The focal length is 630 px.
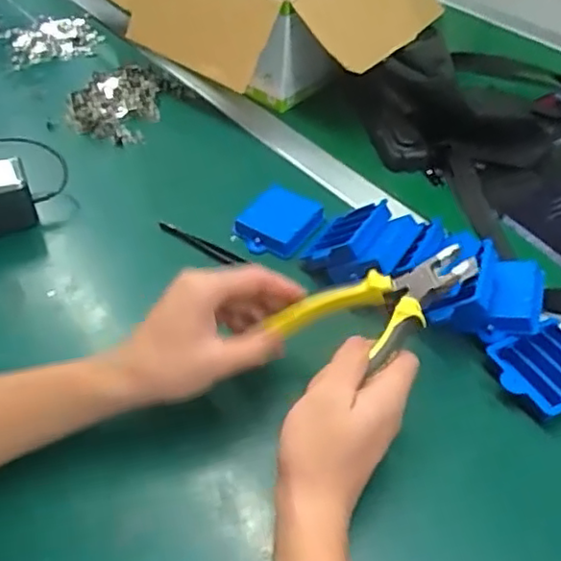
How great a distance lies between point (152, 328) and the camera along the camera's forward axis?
0.393 metres

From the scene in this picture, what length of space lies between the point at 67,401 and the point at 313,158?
39.1 cm

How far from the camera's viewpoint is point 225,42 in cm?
78.6

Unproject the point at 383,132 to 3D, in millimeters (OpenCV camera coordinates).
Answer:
(108, -157, 661)

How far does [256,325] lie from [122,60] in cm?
50.1

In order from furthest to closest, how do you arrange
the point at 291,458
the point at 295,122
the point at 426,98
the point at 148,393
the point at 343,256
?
the point at 295,122, the point at 426,98, the point at 343,256, the point at 148,393, the point at 291,458

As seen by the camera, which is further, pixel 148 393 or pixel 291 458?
pixel 148 393

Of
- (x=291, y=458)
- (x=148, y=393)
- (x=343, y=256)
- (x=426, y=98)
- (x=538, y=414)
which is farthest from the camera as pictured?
(x=426, y=98)

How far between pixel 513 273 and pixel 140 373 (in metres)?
0.297

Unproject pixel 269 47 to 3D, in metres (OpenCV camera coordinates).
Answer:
(-0.013, -0.260, 0.687)

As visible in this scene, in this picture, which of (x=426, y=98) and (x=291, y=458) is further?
(x=426, y=98)

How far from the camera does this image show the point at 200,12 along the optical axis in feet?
2.442

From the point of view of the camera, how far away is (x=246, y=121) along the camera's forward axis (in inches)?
28.59

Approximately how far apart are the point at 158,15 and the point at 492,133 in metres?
0.443

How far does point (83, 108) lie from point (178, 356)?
16.62 inches

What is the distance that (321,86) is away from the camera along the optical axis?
72.5 centimetres

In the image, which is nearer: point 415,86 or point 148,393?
point 148,393

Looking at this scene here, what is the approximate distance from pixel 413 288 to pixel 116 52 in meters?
0.563

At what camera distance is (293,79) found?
2.376 ft

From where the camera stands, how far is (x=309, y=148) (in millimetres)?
683

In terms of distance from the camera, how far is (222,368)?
40.9 cm

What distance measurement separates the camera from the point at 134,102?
712 mm

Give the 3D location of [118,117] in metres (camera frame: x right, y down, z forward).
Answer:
(-0.186, -0.187, 0.702)
